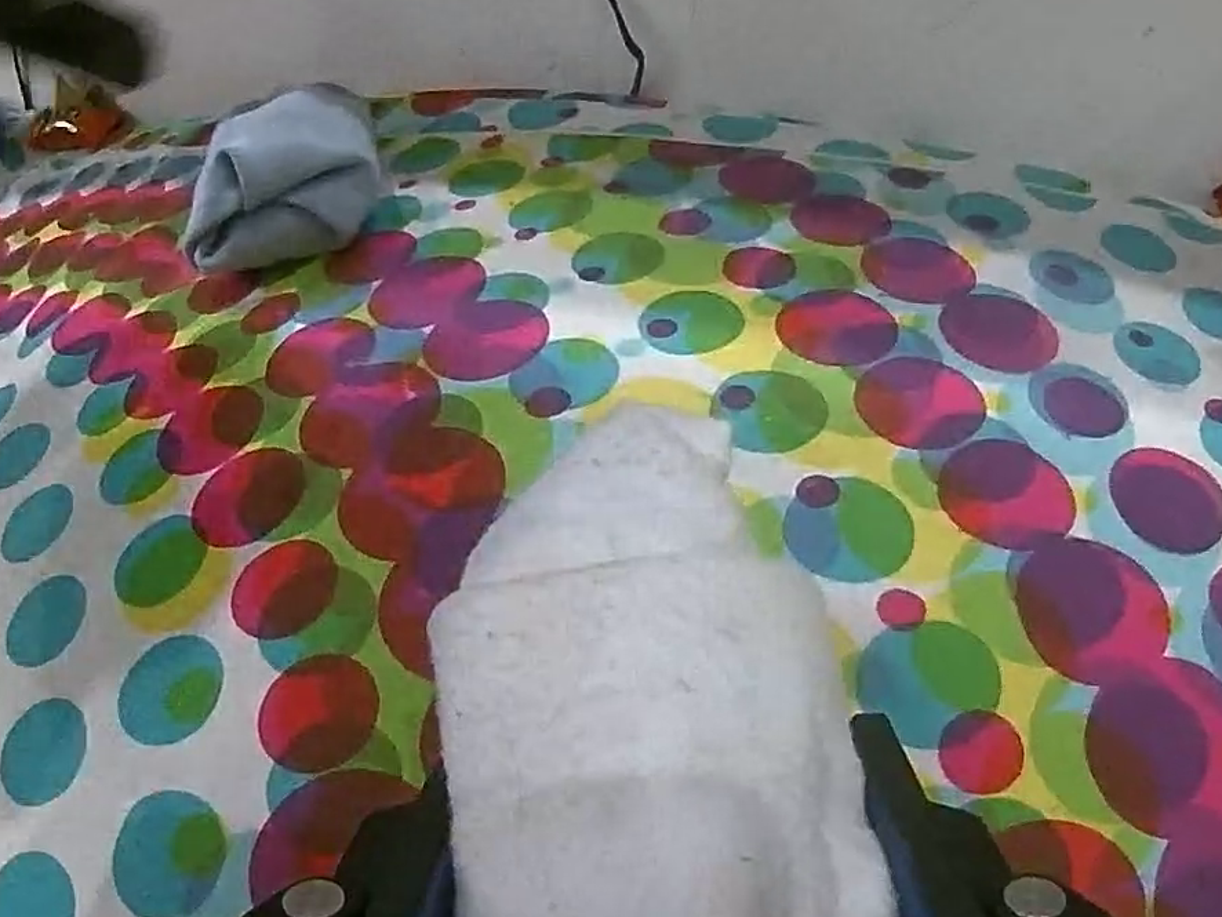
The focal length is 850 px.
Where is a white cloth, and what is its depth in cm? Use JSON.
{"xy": [665, 845], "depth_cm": 8.3}
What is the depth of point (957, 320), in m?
0.19
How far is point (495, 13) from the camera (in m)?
0.27
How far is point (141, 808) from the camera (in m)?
0.12
